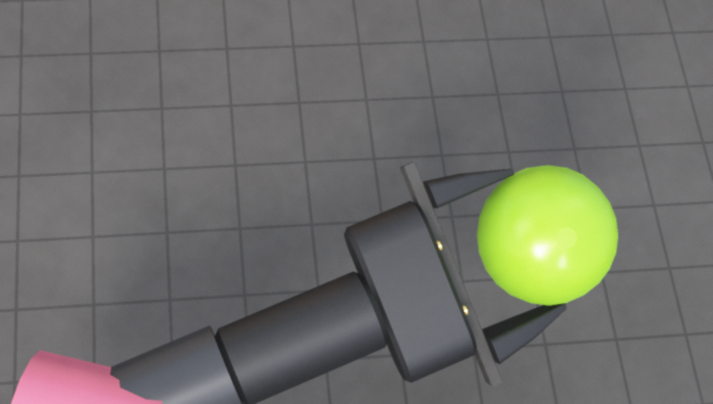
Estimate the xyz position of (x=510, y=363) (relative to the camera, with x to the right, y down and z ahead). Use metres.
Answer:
(0.092, 0.096, 0.715)

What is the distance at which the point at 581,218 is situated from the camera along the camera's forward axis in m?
0.567

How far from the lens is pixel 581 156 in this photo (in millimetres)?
786

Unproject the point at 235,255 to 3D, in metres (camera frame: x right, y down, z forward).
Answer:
(-0.074, 0.032, 0.730)

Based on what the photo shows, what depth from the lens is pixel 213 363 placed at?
0.557 m

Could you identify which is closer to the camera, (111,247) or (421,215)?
(421,215)

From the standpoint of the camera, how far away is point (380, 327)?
22.46 inches

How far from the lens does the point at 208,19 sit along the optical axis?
2.650 ft

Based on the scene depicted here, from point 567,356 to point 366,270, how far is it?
0.657ft

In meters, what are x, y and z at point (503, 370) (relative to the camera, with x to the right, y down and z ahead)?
(0.087, 0.100, 0.713)

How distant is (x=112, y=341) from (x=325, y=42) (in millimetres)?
250

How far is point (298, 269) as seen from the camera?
730mm

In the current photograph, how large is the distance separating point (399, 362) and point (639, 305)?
22.3 centimetres

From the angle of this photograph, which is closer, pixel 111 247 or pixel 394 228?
pixel 394 228

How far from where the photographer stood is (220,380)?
556mm

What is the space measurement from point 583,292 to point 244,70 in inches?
12.12

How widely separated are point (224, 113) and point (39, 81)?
0.121m

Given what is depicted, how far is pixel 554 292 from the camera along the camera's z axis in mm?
575

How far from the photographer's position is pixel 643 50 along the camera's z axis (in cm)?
83.1

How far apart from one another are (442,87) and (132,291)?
24.7 cm
